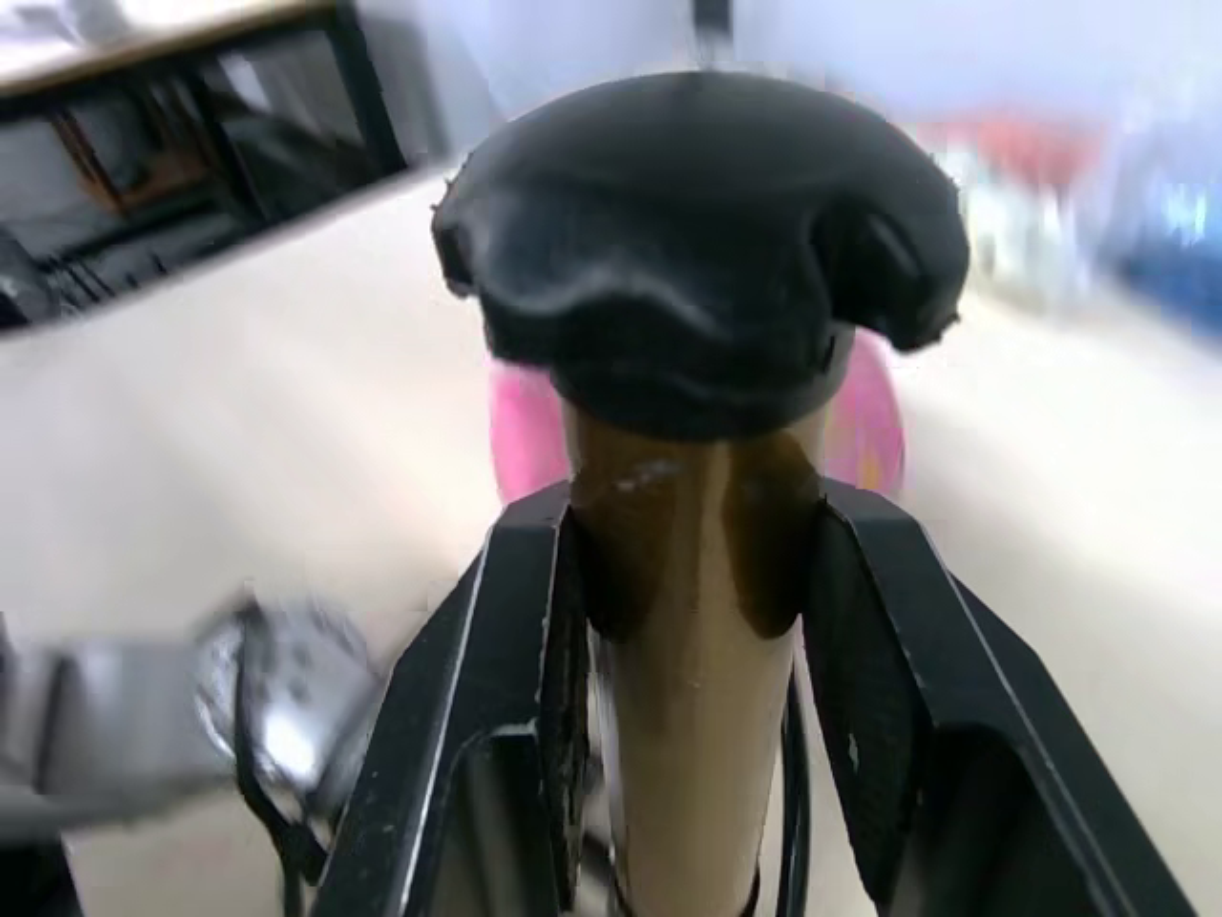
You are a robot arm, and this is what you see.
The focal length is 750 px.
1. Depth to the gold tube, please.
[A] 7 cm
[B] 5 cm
A
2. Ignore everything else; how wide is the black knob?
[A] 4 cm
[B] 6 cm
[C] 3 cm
A
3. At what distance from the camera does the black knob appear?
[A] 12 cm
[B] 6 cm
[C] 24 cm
B
